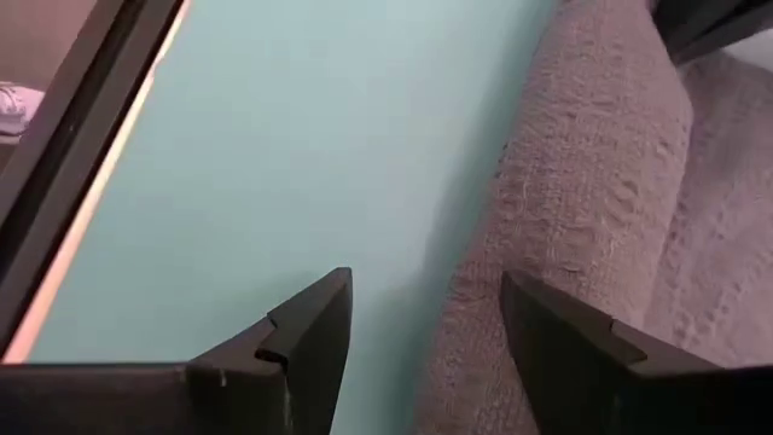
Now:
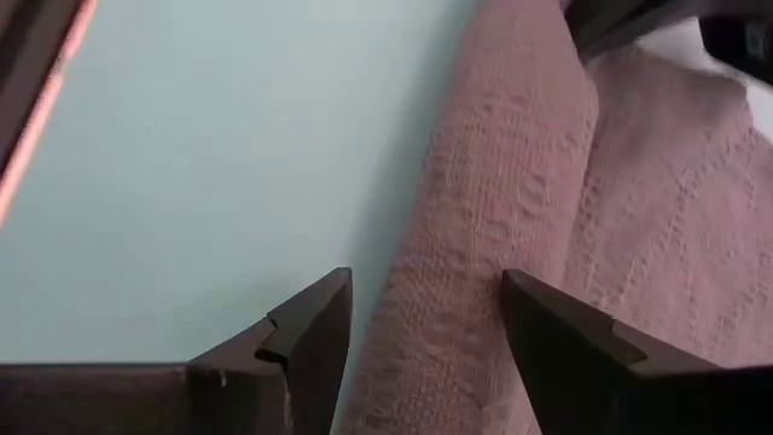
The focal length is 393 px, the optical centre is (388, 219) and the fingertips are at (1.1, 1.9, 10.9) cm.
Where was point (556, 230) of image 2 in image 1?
[647, 240]
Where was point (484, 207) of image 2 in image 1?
[565, 216]
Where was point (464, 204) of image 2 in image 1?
[543, 217]
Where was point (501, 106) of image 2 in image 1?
[586, 113]
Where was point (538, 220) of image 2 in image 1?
[628, 227]
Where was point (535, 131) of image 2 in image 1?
[626, 136]
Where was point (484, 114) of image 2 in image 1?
[567, 121]
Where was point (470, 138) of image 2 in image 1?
[550, 147]
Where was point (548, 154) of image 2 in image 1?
[641, 159]
